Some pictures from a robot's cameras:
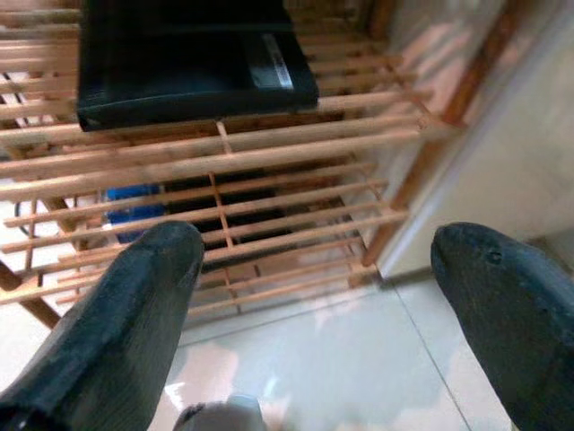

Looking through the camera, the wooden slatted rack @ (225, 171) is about 37.6 cm away.
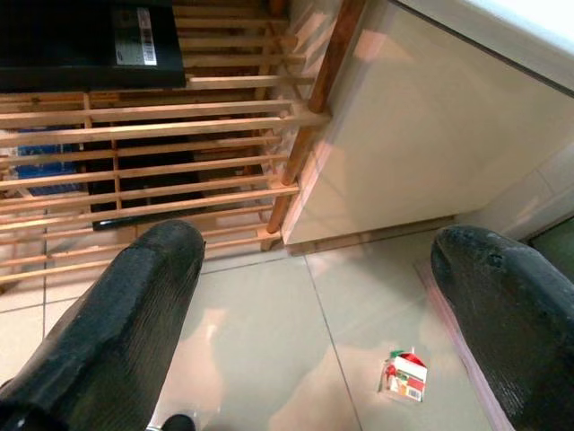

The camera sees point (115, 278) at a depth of 6.5 cm.
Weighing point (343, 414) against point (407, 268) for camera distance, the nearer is point (343, 414).
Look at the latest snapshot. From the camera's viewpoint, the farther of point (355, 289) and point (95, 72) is point (355, 289).
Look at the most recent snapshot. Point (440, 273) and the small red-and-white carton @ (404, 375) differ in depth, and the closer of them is point (440, 273).
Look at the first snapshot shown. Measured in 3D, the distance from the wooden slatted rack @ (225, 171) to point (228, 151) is 2.1 cm.
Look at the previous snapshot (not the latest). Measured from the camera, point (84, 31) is 41.2 cm away.
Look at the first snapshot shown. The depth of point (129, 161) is 35.5 cm.
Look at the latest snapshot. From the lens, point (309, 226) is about 76.8 cm away.
